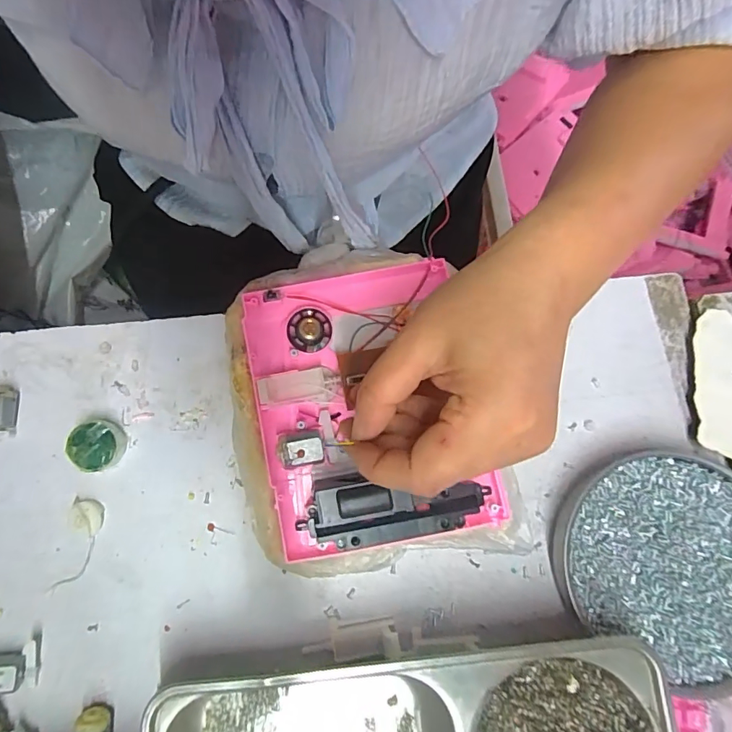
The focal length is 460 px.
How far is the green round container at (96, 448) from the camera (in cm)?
30.7
